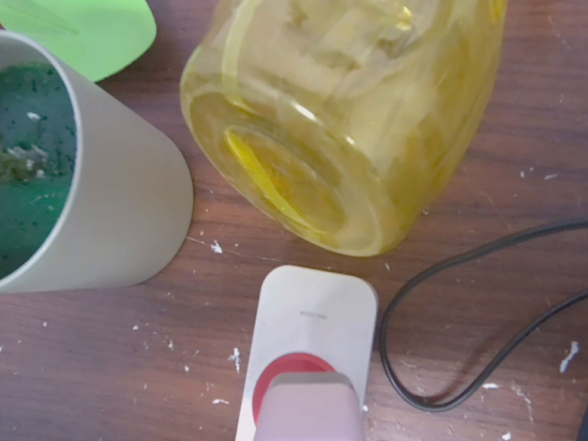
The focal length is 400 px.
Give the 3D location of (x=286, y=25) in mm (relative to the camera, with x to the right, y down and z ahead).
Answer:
(-2, -45, 101)

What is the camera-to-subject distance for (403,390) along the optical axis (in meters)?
0.164

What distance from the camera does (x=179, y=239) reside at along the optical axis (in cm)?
19.1

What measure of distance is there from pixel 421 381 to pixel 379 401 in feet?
0.064

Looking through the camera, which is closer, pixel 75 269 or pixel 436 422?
pixel 75 269

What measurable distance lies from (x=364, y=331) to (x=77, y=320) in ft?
0.496

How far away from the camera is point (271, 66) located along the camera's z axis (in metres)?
0.098

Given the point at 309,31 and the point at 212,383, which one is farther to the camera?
the point at 212,383

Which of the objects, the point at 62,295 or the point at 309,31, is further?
the point at 62,295

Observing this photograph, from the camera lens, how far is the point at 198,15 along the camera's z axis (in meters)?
0.211

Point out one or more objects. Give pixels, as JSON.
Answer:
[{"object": "pink plug", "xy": [304, 428]}]

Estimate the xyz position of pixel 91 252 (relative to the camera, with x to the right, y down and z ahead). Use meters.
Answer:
(-0.071, 0.011, 0.141)

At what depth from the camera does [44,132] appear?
14.8 centimetres

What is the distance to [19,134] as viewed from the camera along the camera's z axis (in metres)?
0.150

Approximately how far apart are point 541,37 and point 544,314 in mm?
109

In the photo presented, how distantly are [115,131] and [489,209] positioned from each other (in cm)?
14.9

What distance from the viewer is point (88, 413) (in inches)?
7.74

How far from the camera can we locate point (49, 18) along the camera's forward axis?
22.2 cm
